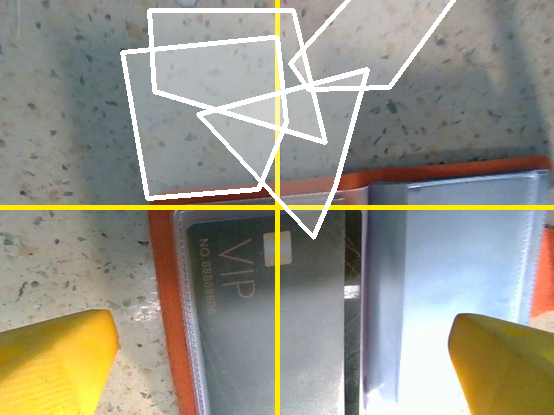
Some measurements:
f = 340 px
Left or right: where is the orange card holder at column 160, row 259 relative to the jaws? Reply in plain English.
To line up with the orange card holder at column 160, row 259, the gripper must shift left.
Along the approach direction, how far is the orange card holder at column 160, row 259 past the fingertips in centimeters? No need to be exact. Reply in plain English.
Along the tool axis, the orange card holder at column 160, row 259 sits beyond the tool tip by 2 centimetres.
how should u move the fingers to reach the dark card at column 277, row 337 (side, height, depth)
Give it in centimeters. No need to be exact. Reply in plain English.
Relative to the gripper's fingertips, the dark card at column 277, row 337 is positioned 0 centimetres to the left, 2 centimetres down and 1 centimetre forward.
